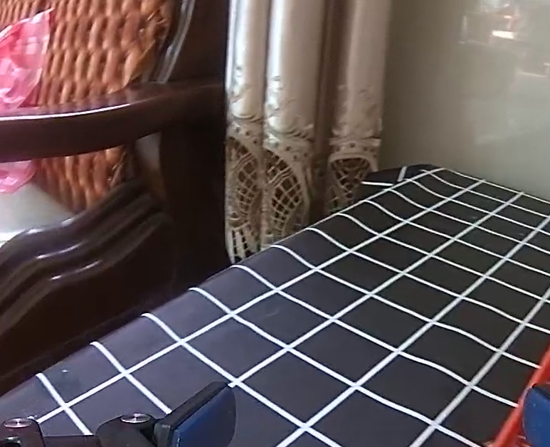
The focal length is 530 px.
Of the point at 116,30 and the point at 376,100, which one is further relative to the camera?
the point at 116,30

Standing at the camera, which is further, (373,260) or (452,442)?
(373,260)

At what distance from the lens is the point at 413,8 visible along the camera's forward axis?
57.4cm

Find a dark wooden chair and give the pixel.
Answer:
[25, 126]

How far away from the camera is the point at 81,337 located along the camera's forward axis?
1.994ft

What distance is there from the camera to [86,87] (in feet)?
2.466

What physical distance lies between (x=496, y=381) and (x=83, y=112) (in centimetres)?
45.6

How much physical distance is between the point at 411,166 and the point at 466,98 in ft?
0.329

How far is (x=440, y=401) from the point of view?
0.238 meters

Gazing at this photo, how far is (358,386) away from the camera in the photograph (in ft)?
0.823

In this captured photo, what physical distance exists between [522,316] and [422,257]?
0.301 ft

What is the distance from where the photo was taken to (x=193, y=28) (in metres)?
0.639

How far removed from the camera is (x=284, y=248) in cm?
38.4

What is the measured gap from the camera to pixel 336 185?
59.2 cm

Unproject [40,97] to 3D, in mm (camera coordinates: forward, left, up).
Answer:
(871, 428, 225)

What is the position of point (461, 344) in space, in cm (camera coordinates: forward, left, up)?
(27.9, -10.3, -6.8)

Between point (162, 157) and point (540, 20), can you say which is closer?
point (540, 20)

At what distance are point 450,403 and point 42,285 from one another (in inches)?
19.46
